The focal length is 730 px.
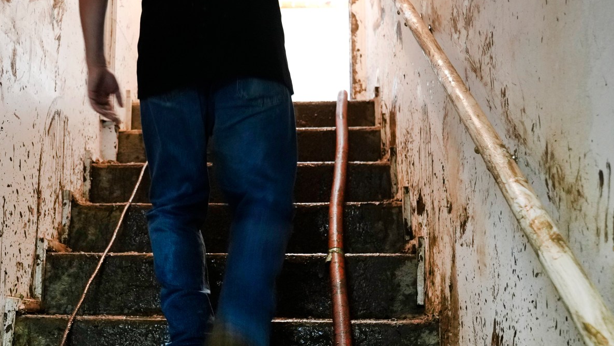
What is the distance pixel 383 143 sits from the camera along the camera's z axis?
2991 mm

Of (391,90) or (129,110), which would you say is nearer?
(391,90)

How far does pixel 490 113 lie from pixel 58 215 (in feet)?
5.08

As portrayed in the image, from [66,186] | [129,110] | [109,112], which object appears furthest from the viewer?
[129,110]

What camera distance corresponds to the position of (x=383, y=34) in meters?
2.97

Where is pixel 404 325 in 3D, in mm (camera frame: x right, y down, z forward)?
(243, 387, 1899)

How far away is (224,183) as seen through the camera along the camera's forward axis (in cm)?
164

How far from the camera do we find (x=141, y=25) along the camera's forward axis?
5.60 feet

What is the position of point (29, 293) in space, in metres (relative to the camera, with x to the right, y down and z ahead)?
(-0.84, 0.36, 2.12)

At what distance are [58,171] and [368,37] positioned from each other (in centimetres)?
172

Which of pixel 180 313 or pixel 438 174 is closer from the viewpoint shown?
pixel 180 313

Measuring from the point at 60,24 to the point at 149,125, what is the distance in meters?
1.07

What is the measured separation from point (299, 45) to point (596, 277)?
4.95m

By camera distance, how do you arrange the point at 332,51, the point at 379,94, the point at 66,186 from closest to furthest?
the point at 66,186 → the point at 379,94 → the point at 332,51

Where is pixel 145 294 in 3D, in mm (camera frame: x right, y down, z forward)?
(-484, 365, 2145)

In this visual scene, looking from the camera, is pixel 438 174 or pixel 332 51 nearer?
pixel 438 174

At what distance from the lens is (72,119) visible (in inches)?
106

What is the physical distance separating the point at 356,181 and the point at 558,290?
1753mm

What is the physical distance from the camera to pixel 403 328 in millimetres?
1897

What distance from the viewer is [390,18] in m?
2.77

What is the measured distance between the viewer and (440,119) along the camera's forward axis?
198cm

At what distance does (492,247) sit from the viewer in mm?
1536

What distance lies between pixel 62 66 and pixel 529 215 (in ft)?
6.29
